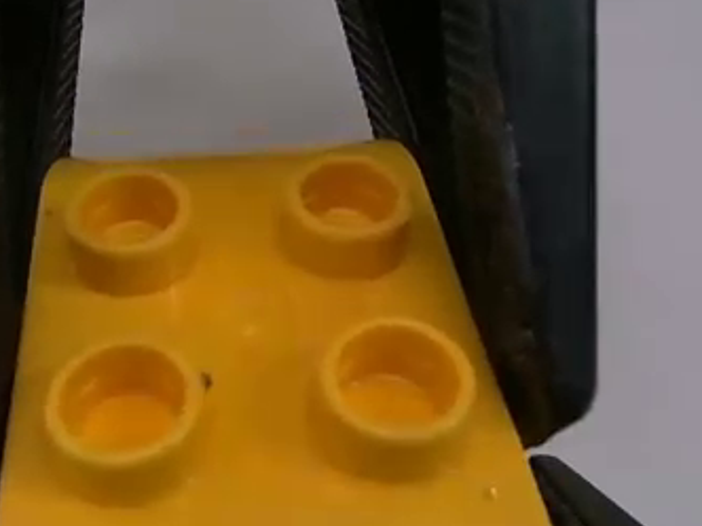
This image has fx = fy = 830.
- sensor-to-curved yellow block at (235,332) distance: 2.3 inches
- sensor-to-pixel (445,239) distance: 2.7 inches
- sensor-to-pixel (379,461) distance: 1.9 inches
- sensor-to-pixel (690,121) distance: 6.7 inches
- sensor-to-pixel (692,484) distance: 4.8 inches
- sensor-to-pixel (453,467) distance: 2.0 inches
